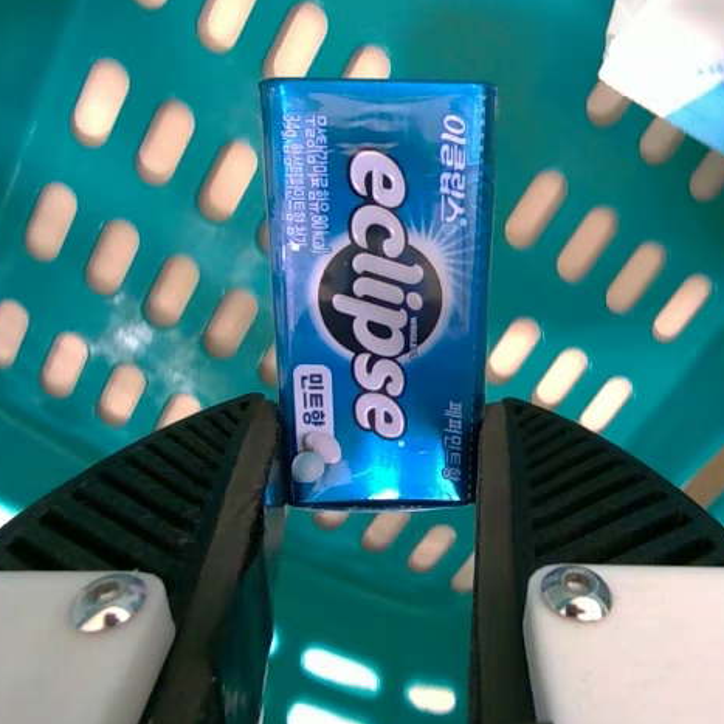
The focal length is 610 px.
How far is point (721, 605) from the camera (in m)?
0.065
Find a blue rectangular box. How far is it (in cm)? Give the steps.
Position in the image: (377, 163)
Edges: (370, 508), (378, 82)
Size in pixels = √((378 − 370)² + (508 − 82)²) = 426 px
True size ≈ 7.8 cm
Distance = focal length × true size / size in pixels = 610 × 7.8 / 426 = 11.2 cm
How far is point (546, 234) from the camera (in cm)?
17.0
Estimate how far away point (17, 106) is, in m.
0.148
